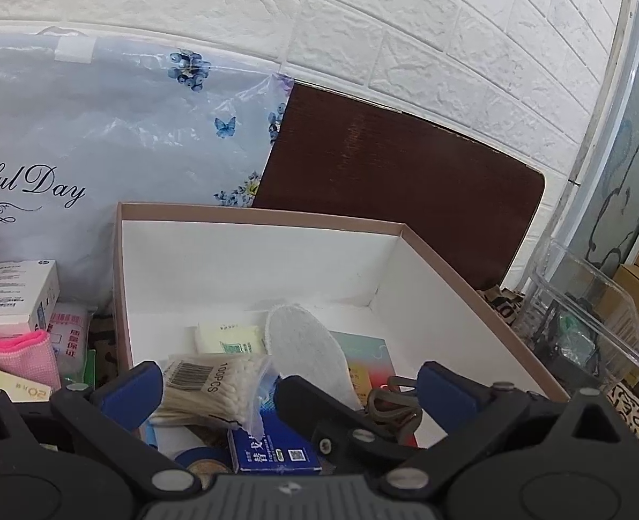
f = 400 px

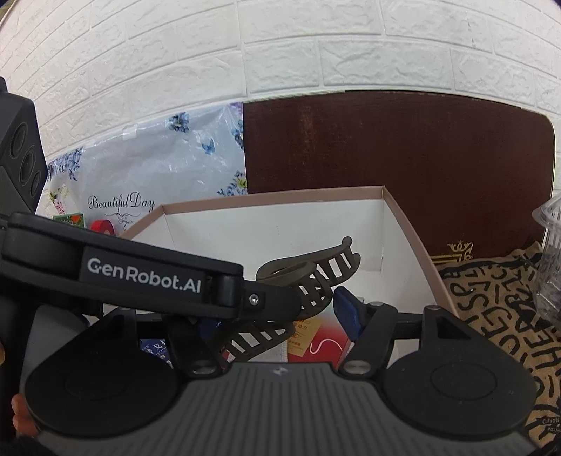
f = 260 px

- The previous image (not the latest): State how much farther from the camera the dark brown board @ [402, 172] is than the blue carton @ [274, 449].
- 183 millimetres more distance.
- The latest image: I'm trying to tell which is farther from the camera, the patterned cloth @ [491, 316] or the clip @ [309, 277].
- The patterned cloth sits farther back.
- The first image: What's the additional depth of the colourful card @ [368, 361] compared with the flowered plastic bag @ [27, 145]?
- About 137 millimetres further away.
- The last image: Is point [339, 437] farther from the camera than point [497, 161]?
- no
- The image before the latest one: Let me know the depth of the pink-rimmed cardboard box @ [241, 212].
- Its depth is about 335 millimetres.
